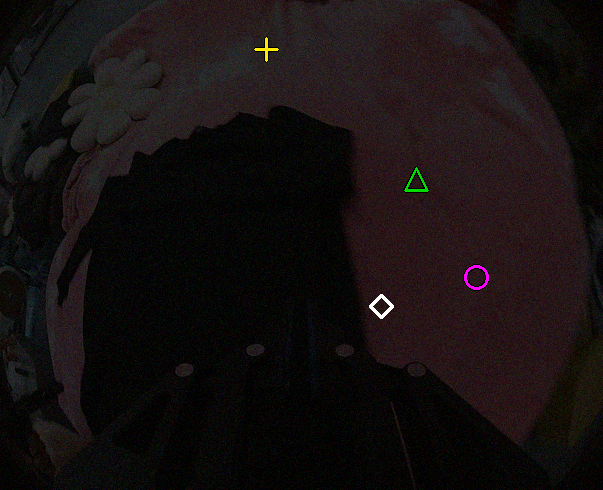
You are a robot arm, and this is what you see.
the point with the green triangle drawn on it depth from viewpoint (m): 0.261
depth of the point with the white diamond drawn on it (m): 0.196
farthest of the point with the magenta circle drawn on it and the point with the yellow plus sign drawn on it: point with the yellow plus sign drawn on it
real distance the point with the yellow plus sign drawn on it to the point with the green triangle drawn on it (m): 0.681
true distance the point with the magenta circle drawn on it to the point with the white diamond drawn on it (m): 0.107
